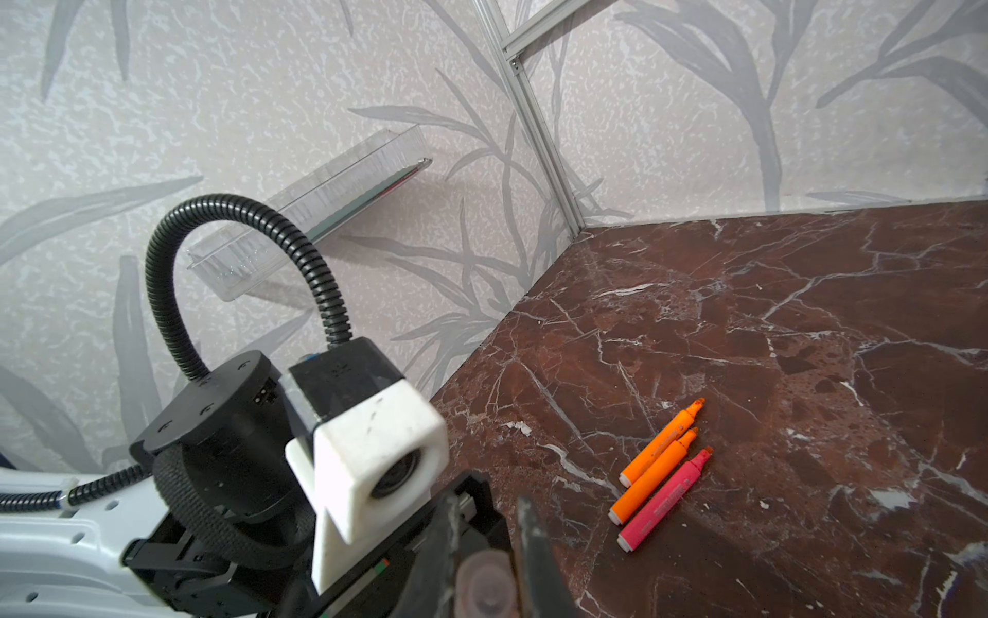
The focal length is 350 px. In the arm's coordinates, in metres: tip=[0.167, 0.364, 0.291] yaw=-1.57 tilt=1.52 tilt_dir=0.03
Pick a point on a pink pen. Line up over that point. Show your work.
Pink pen: at (665, 500)
Spot straight below the gripper: below the picture
Error right in the picture ≈ 0.042 m
Error up in the picture ≈ 0.138 m
Picture right, in the arm's axes = (cos(yaw), sin(yaw)) = (cos(-1.57), sin(-1.57)) = (0.001, -1.000)
Picture up, in the arm's axes = (-sin(yaw), cos(yaw)) = (1.000, 0.001)
Move = error right · picture right + error up · picture up = 0.042 · (0.001, -1.000) + 0.138 · (1.000, 0.001) = (0.138, -0.042) m
New position = tip + move = (0.167, 0.364) + (0.138, -0.042) = (0.305, 0.322) m
Length of the move = √(0.138² + (-0.042)²) = 0.144 m
Already lined up (within 0.02 m)? 0.144 ≥ 0.02, so no
